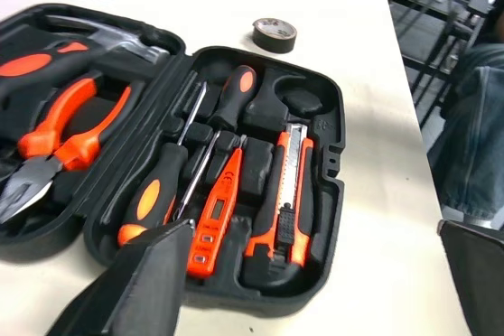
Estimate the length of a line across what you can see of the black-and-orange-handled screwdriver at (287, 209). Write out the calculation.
Actual span ≈ 3.3 cm
Endpoints: (264, 203), (313, 216)
Apparent span = √((313 − 264)² + (216 − 203)²) = 51 px
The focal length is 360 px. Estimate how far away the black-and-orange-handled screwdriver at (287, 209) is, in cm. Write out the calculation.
Depth = focal length × actual span ÷ apparent span = 360 × 3.3 ÷ 51 = 23.3 cm
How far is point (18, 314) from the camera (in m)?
0.17
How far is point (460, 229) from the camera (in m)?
0.09
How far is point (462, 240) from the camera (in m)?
0.09
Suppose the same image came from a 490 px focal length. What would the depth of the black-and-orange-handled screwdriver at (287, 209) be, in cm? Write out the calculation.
Depth = focal length × actual span ÷ apparent span = 490 × 3.3 ÷ 51 = 31.7 cm
